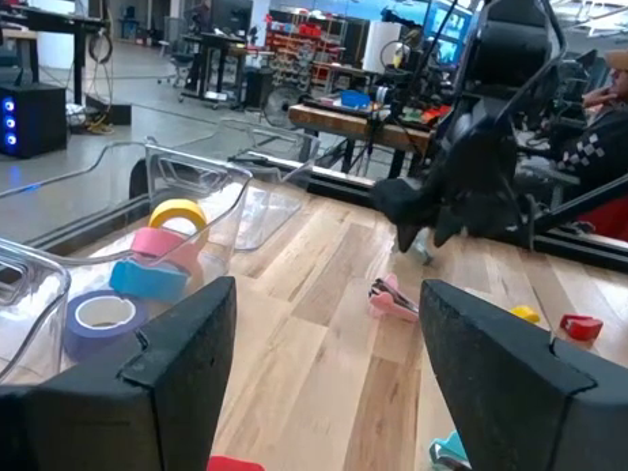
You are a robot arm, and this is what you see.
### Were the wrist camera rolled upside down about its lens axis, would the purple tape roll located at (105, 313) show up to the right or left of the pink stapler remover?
Right.

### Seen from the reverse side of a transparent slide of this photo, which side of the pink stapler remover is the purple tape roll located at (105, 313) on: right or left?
Right.

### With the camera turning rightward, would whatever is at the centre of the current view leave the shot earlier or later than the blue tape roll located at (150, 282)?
Later.

